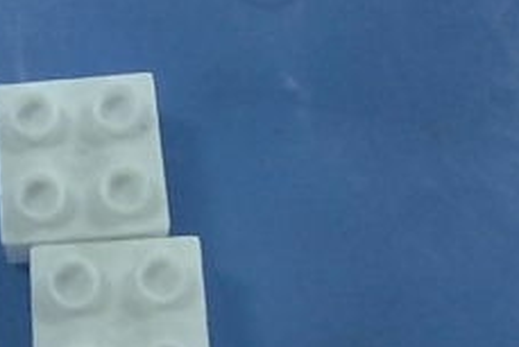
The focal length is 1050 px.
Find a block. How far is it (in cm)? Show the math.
Position in the image: (118, 307)
Opposite edges: (33, 335), (204, 325)
Apparent size = √((204 - 33)² + (335 - 325)²) = 171 px
Real size ≈ 3.1 cm
Depth = focal length · real size / apparent size = 1050 · 3.1 / 171 = 19.0 cm
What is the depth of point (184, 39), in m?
0.229
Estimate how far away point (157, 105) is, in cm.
22.4
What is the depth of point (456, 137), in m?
0.222
